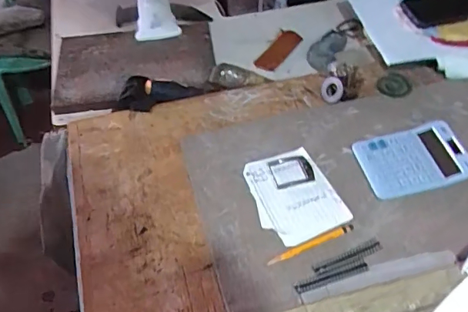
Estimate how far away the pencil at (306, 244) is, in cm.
56.1
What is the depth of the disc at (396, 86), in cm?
74.4
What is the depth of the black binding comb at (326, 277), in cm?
53.6
